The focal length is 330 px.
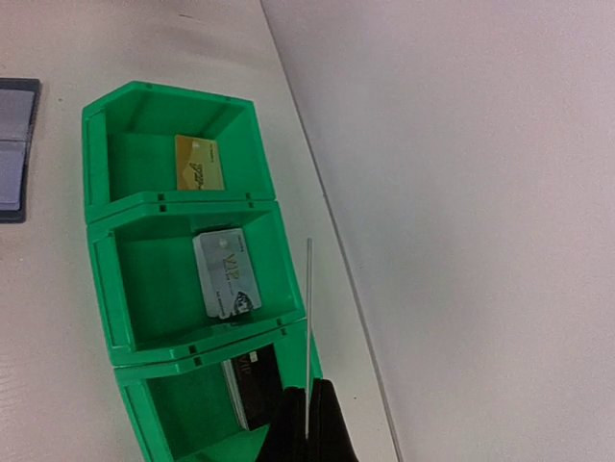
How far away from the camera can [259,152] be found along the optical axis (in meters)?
0.337

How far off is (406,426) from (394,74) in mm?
559

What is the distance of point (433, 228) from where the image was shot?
41.6 cm

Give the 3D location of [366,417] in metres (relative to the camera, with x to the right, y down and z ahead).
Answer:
(0.098, 0.277, 0.436)

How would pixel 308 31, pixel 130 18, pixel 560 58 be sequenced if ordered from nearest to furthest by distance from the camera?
pixel 560 58 → pixel 130 18 → pixel 308 31

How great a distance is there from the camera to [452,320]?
1.347 feet

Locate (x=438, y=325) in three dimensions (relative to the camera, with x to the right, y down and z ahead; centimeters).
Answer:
(19.4, 13.2, 42.5)

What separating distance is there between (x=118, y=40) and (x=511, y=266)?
571 millimetres

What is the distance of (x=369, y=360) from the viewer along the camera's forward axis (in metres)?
0.476

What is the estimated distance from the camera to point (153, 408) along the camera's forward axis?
0.717ft

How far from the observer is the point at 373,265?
1.616ft

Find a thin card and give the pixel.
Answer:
(307, 328)

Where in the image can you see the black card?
(252, 385)

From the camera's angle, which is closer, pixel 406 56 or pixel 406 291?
pixel 406 56

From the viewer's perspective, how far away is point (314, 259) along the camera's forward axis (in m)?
0.458

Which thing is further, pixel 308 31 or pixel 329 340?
pixel 308 31

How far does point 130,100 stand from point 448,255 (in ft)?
1.350

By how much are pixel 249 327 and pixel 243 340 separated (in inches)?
0.51

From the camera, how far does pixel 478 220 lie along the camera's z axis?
0.371 metres
